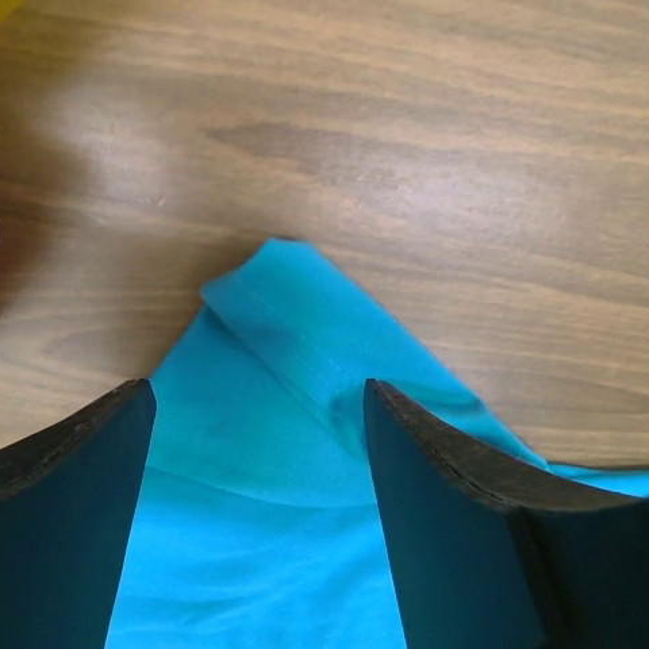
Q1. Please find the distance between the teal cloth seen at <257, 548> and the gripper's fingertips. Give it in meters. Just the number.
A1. 0.087

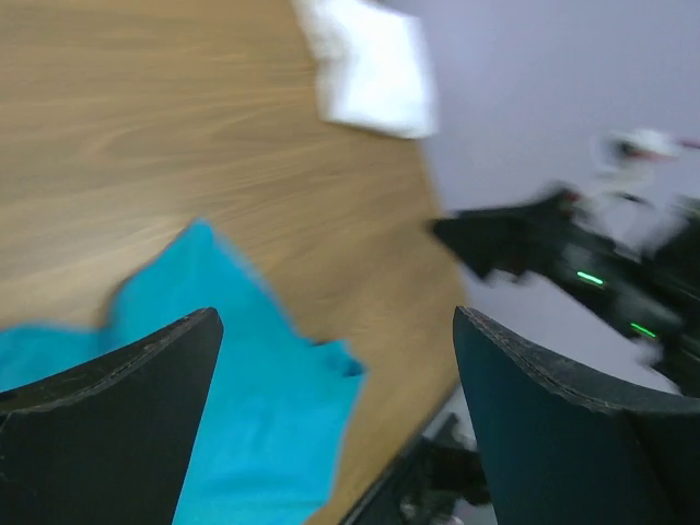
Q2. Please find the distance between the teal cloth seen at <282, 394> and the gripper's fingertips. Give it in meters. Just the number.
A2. 0.312

